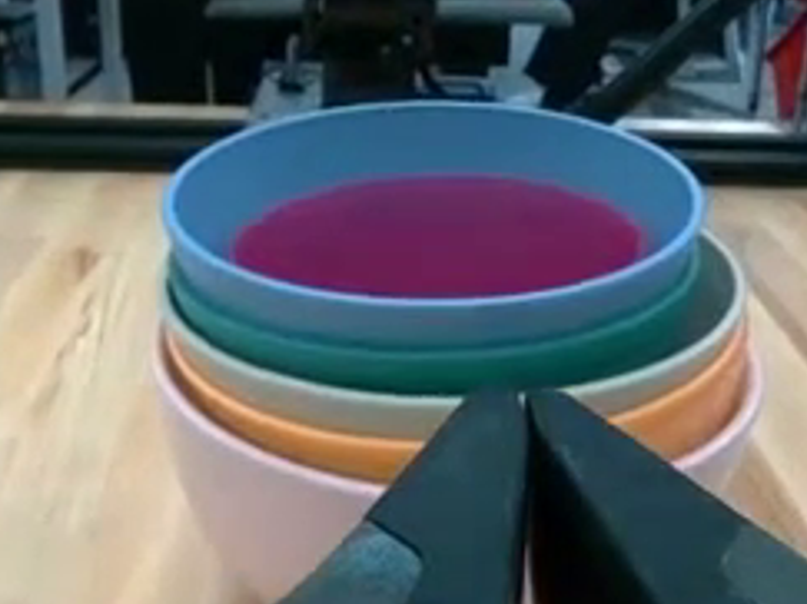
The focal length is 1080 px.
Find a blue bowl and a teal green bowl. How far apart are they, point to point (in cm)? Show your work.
Blue bowl: at (330, 151), depth ≈ 36.1 cm
Teal green bowl: at (609, 350), depth ≈ 26.2 cm
Difference across the image ≈ 9.6 cm
Depth difference = 36.1 − 26.2 = 9.9 cm
Total distance = √(difference across the image² + depth difference²) = √(9.6² + 9.9²) = 13.8 cm
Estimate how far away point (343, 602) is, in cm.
6.3
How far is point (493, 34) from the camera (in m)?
1.081
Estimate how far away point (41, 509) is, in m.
0.389
